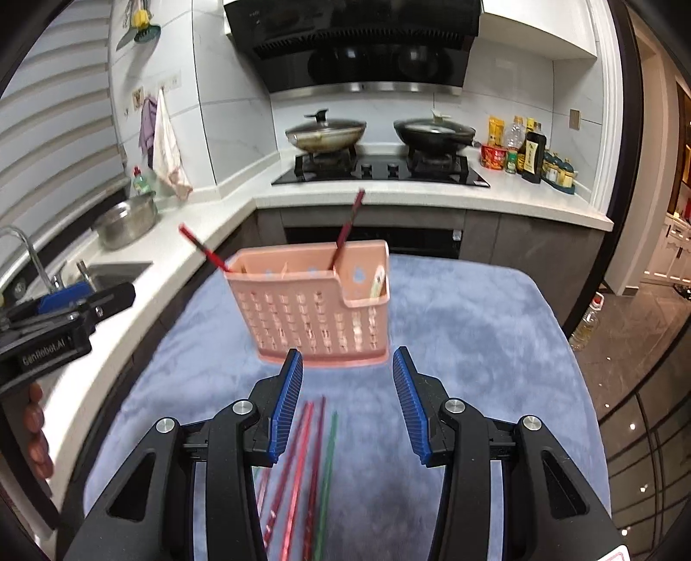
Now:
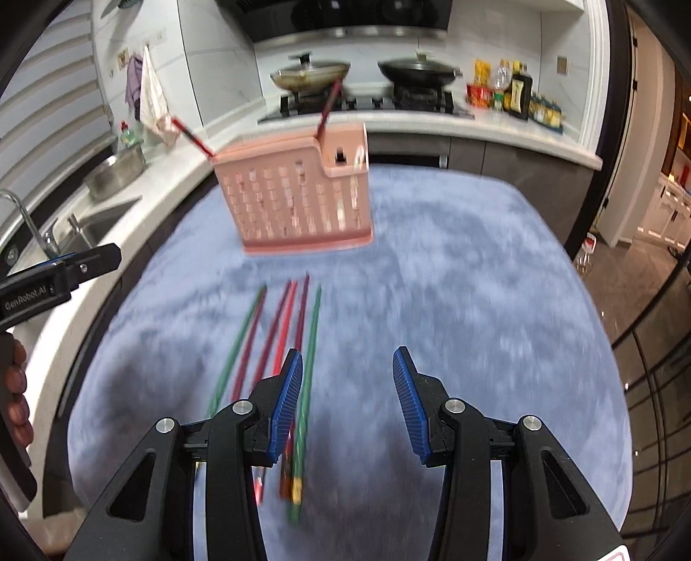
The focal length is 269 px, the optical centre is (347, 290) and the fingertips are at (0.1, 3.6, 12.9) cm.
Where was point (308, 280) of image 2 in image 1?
[324, 403]
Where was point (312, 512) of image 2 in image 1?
out of view
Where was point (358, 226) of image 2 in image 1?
[374, 348]
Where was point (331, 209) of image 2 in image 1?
[348, 334]
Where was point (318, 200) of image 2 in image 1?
[336, 326]
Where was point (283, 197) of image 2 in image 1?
[300, 321]
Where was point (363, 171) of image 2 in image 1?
[383, 301]
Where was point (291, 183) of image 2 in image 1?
[309, 309]
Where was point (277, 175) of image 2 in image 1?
[294, 301]
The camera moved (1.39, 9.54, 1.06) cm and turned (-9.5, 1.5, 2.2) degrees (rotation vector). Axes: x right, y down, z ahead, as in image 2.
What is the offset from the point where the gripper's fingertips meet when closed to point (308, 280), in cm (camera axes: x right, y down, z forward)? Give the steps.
Match in image 1: (324, 403)
Lens distortion: too large to triangulate
Depth: about 30.9 cm
Right of the camera = (x - centre x) * depth / focal length = (308 - 347) * 30.9 / 269 = -4.5 cm
Down from the camera = (y - centre y) * depth / focal length = (280 - 290) * 30.9 / 269 = -1.1 cm
Offset = (right, down, depth) - fingertips = (-4.5, -1.1, 30.9) - (0.1, 3.6, 12.9) = (-4.6, -4.7, 18.0) cm
If I closed now, would that point be between the fingertips? no
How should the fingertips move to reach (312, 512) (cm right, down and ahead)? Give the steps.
Match in image 1: out of view, so can't triangulate
Depth: about 15.1 cm
Right of the camera: about -2.6 cm
Down from the camera: about 17.0 cm
Offset = (right, down, depth) - fingertips = (-2.6, 17.0, 15.1) - (0.1, 3.6, 12.9) = (-2.7, 13.4, 2.2) cm
If I closed now, would that point be between the fingertips? no
